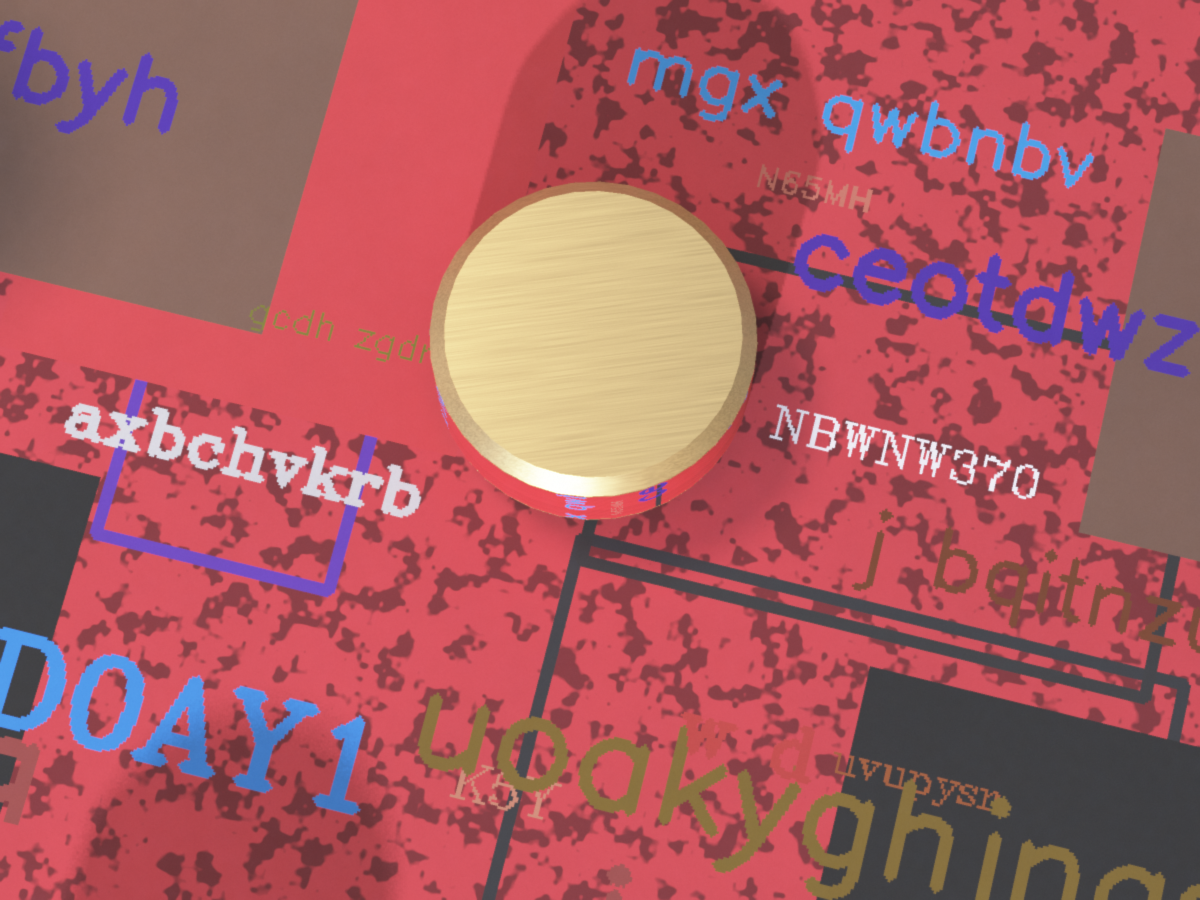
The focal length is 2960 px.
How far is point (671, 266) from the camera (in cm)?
76.7
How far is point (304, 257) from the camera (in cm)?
80.4
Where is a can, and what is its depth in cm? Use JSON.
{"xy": [593, 349], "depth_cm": 76.2}
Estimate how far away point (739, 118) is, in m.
0.814
